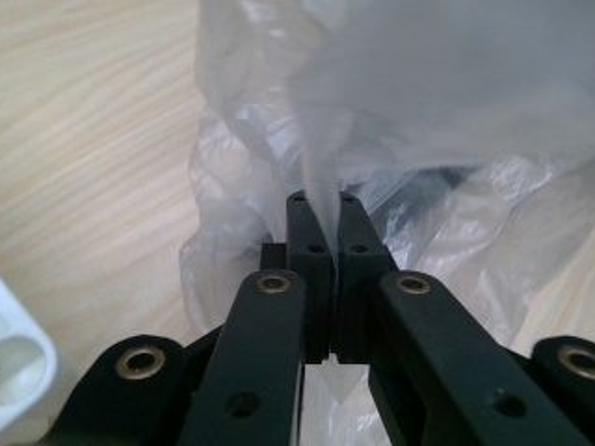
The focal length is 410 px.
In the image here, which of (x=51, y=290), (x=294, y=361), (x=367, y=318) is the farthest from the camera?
(x=51, y=290)

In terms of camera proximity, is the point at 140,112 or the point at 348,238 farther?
the point at 140,112

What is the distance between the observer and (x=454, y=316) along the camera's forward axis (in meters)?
0.07

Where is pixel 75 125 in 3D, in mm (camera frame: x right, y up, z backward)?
(-123, 54, -221)

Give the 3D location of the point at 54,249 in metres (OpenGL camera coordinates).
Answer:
(-0.114, -0.013, -0.187)

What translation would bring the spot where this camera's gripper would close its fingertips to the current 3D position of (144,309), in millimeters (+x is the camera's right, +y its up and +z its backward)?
(-78, -37, -71)

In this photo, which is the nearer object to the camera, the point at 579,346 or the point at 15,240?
the point at 579,346

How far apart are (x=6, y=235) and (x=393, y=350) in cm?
19.0

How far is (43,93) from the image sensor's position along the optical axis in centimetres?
22.7

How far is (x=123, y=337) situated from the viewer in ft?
0.57

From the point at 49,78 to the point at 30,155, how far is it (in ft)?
0.18

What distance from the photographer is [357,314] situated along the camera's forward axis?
85mm

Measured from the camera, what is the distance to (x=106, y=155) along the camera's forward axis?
217mm

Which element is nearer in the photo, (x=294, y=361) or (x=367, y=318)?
(x=294, y=361)

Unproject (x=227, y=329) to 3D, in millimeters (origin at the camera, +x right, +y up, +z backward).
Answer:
(-11, -17, -64)

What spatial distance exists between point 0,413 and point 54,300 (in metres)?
0.10

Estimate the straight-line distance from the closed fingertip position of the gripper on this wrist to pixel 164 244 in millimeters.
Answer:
115

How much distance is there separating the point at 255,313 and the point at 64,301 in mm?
146

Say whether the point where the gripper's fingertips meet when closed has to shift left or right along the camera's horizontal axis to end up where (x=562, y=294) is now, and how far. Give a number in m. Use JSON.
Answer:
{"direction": "right", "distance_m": 0.147}

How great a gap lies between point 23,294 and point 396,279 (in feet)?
0.56

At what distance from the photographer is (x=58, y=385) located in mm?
98

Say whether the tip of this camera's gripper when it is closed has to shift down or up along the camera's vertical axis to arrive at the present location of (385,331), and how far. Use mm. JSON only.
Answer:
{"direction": "down", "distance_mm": 17}

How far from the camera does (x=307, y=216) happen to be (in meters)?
0.10

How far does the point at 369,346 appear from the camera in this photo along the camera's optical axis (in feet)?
0.28

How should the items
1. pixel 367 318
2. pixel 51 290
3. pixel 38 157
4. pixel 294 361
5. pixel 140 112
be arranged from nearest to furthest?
pixel 294 361, pixel 367 318, pixel 51 290, pixel 38 157, pixel 140 112

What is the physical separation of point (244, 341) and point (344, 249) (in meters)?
0.03

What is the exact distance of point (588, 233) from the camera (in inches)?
10.30
